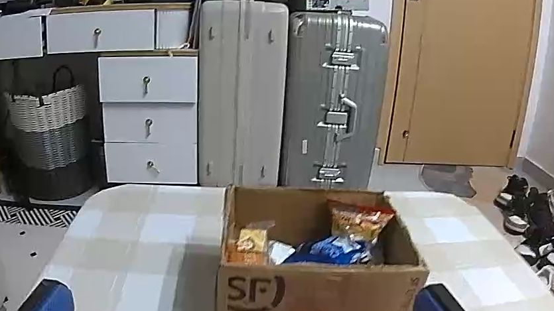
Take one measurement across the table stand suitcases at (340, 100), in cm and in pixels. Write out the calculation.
Physical size: about 36.8 cm
Opposite edges: (285, 96), (382, 103)
Size in the image = sqrt((382 - 285)^2 + (103 - 96)^2) = 97 px
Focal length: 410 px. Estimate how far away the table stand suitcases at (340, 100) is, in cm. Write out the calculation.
Distance = focal length * physical size / size in the image = 410 * 36.8 / 97 = 155.5 cm
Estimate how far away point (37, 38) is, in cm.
132.0
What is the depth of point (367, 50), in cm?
138.4
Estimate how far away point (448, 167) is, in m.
2.18
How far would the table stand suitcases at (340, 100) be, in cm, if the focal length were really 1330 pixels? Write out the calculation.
Distance = focal length * physical size / size in the image = 1330 * 36.8 / 97 = 504.6 cm
